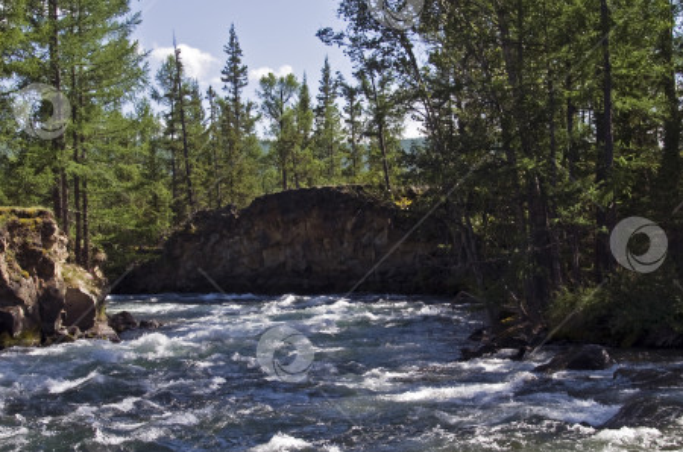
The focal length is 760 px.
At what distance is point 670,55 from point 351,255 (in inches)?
1038

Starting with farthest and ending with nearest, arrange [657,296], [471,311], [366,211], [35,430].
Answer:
[366,211] → [471,311] → [657,296] → [35,430]

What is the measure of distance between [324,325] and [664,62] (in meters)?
13.7

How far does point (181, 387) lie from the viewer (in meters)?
15.6

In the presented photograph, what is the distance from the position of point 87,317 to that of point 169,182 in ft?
103

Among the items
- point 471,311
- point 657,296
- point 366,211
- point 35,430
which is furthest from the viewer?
point 366,211

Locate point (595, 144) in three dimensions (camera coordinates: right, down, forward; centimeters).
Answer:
(631, -200, 1883)

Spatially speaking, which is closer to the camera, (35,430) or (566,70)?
(35,430)

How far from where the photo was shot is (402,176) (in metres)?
22.5

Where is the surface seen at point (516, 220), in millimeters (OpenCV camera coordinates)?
(5169, -147, 22340)

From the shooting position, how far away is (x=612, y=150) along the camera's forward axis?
18.0 m

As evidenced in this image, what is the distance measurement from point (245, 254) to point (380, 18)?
26.3 meters

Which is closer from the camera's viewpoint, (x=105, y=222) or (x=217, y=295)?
(x=105, y=222)

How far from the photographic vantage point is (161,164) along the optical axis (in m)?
54.4

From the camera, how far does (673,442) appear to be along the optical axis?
956cm

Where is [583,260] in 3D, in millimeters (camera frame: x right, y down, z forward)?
(8130, 1152, 25323)

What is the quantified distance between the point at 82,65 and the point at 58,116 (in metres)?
2.17

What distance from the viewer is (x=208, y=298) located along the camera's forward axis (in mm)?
43161

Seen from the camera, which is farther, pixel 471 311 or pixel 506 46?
pixel 471 311

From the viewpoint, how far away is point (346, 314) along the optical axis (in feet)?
99.1

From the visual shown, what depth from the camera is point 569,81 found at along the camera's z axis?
19159 mm

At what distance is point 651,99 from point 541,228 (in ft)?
15.6

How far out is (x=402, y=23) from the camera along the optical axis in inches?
935
